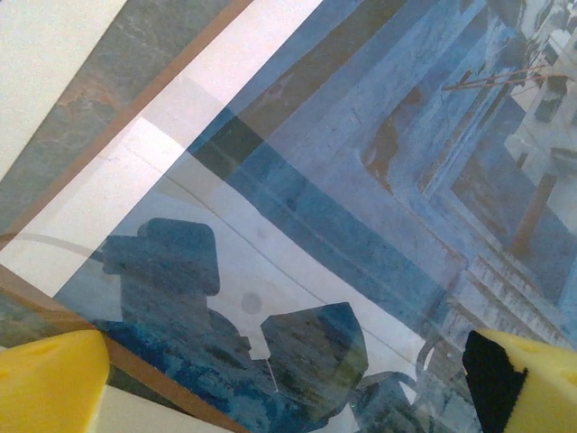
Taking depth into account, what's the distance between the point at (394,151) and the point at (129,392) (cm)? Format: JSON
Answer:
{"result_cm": 11.6}
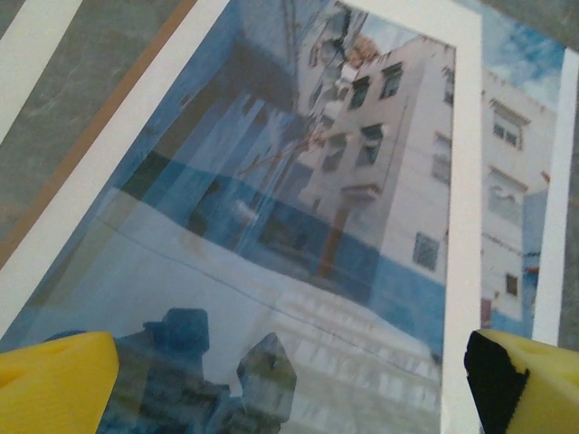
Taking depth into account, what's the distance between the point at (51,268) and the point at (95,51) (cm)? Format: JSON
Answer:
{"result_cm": 12.5}
